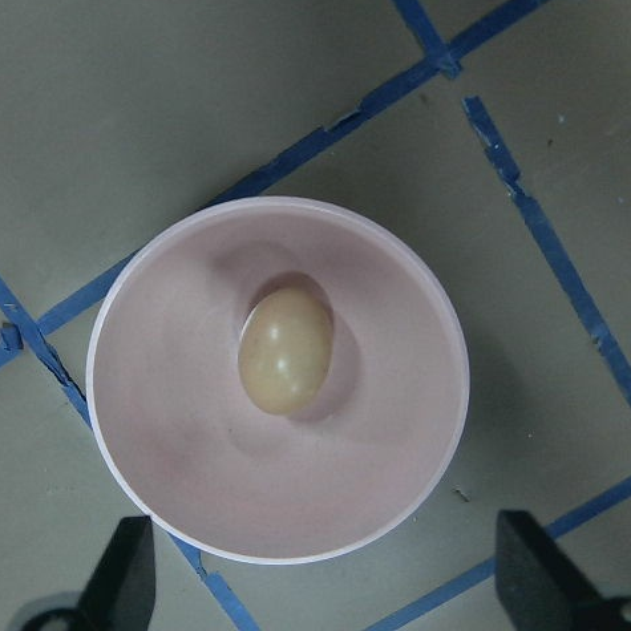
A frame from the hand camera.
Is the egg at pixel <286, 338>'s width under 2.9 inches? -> yes
